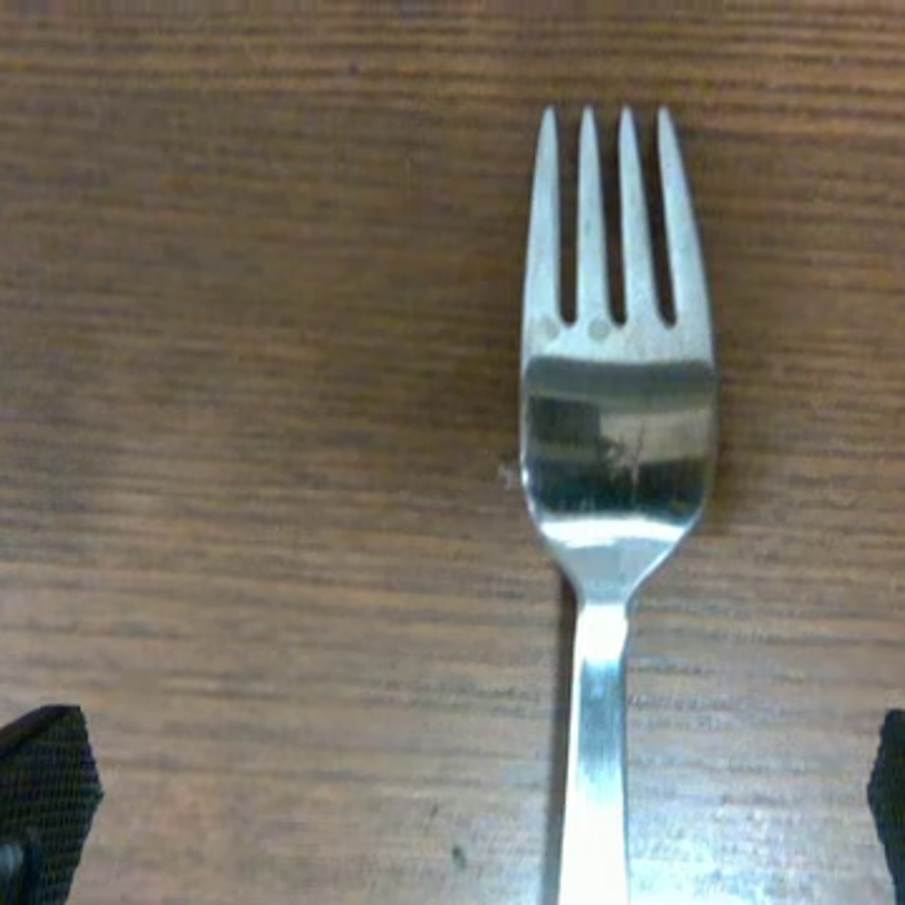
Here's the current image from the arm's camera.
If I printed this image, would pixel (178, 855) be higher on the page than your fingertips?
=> No
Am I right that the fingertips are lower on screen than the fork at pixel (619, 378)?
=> Yes
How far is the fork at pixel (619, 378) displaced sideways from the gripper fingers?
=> Right: 0.020 m
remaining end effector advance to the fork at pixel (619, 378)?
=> 0.033 m
